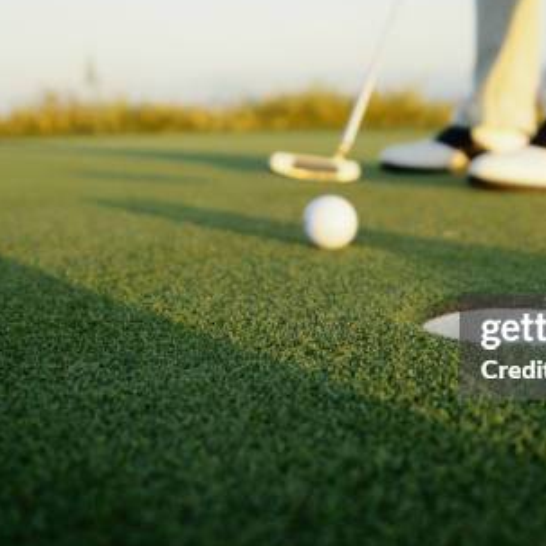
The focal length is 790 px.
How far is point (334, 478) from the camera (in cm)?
41.1
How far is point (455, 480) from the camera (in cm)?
41.3
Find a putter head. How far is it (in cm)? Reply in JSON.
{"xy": [314, 168], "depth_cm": 105.0}
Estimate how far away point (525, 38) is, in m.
1.23
